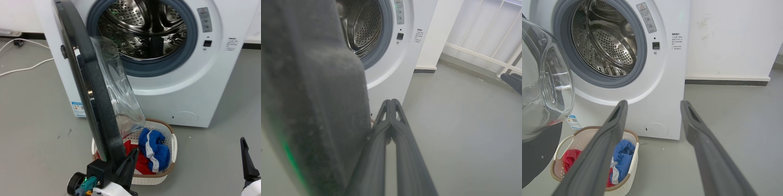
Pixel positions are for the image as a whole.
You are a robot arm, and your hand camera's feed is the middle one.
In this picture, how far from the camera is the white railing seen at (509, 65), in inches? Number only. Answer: 60.8
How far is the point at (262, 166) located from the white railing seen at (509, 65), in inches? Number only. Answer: 90.5
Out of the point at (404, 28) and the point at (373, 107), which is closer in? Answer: point at (404, 28)
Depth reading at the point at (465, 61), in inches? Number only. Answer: 71.6
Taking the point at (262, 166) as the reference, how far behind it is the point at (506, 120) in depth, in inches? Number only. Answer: 21.1
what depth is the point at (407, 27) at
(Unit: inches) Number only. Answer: 18.1
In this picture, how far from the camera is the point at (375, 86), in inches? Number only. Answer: 22.4
